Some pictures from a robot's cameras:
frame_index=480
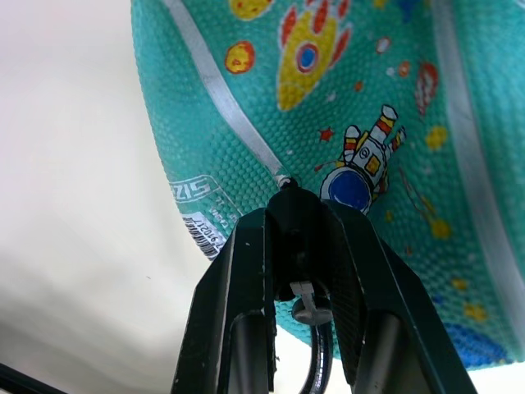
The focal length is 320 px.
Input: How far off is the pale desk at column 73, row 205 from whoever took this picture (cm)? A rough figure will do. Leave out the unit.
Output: 15
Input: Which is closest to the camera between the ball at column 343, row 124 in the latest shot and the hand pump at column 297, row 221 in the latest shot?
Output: hand pump
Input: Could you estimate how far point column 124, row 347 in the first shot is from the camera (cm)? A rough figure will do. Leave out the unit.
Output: 15
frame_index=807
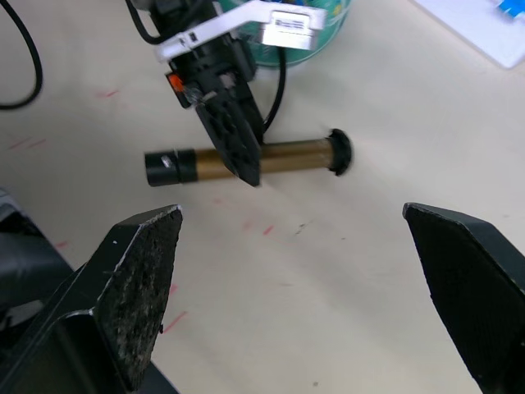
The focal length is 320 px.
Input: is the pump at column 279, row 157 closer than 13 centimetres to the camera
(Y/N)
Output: N
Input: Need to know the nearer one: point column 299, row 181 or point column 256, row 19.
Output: point column 256, row 19
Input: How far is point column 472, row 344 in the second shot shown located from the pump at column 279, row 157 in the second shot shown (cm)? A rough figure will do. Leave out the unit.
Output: 25
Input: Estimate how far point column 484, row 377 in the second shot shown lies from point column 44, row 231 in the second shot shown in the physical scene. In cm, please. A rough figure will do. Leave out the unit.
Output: 31
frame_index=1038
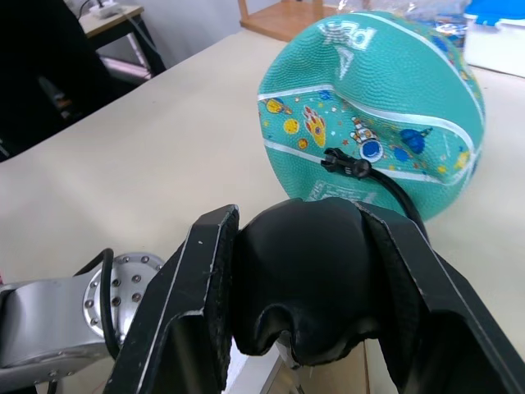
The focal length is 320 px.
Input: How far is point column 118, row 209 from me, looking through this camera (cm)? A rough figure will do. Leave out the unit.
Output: 39
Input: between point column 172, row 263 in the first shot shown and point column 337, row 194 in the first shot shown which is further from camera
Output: point column 172, row 263 in the first shot shown
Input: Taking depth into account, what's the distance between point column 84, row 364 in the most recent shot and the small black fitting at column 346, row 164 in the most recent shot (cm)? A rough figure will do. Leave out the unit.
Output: 22
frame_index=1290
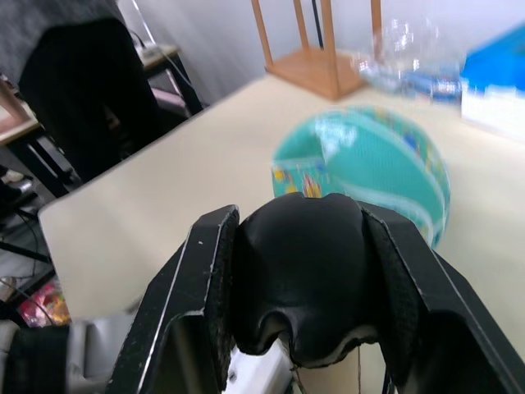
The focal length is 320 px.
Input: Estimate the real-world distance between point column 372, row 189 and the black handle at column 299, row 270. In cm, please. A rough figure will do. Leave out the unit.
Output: 23
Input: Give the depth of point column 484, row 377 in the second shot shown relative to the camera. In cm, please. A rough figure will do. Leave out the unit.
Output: 7
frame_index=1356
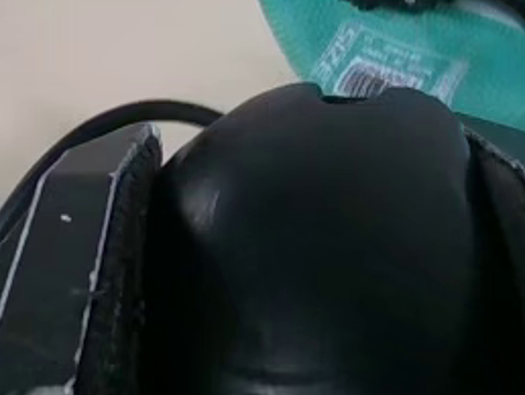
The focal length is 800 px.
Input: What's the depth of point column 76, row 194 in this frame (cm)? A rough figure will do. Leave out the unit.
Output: 7
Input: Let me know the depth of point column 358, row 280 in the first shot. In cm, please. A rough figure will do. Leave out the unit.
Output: 6
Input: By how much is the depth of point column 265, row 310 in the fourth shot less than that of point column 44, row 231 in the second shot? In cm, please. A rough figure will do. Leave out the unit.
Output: 21
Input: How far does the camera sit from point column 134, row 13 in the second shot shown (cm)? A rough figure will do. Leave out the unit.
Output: 24
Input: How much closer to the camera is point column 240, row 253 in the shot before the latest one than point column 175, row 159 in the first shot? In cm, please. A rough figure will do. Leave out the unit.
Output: 3
